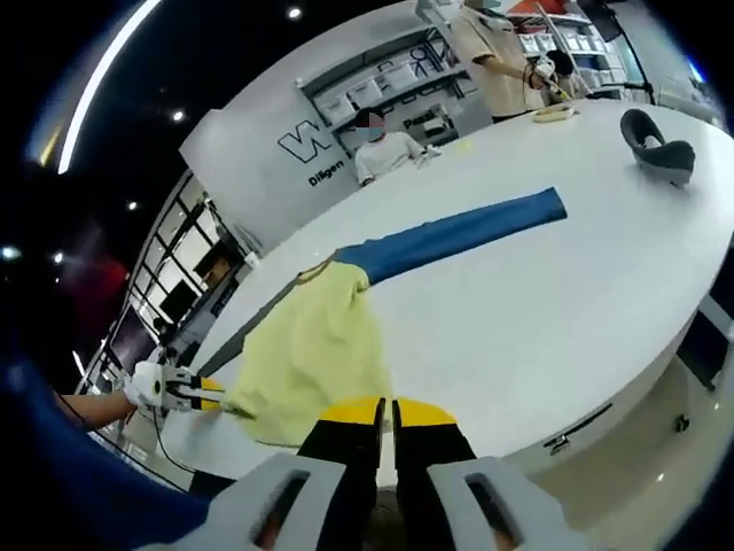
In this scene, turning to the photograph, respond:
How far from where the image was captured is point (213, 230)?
3339 mm

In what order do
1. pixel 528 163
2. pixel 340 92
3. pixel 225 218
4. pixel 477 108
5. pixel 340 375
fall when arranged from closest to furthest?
pixel 340 375 → pixel 528 163 → pixel 477 108 → pixel 340 92 → pixel 225 218

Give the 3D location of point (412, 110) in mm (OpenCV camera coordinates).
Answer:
(350, -2021, 2218)

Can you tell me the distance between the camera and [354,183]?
8.892 ft

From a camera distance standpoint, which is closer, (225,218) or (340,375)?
(340,375)

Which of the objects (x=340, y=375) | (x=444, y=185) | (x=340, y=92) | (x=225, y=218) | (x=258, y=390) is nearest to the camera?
(x=340, y=375)

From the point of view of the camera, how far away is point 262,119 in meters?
2.114

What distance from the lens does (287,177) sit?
8.457ft

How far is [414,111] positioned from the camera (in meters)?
2.226

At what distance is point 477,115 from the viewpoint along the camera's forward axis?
1.734m

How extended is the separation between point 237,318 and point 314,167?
2453 mm

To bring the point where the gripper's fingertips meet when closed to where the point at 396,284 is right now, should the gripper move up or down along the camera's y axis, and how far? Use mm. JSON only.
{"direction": "up", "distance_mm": 61}

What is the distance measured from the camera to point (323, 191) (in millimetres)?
2742

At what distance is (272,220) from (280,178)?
549 millimetres

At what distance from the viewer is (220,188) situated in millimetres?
2385

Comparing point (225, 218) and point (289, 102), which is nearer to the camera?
point (289, 102)

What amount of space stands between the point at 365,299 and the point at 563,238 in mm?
275

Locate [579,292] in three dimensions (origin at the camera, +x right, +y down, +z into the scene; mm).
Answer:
(174, 4, 161)

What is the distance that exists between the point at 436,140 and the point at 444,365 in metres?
2.282

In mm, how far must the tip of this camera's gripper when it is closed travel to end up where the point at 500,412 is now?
79

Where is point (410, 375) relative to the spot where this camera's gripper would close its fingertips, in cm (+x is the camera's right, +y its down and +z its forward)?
(1.4, 2.4, 8.2)

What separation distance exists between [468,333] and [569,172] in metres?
0.355

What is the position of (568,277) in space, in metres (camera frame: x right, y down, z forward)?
(0.176, -0.010, 0.179)

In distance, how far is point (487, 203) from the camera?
36.0 cm

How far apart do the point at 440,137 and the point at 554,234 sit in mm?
2153

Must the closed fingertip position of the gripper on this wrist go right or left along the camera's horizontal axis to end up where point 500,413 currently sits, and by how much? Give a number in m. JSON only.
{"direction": "right", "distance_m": 0.071}

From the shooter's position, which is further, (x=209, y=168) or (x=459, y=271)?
(x=209, y=168)
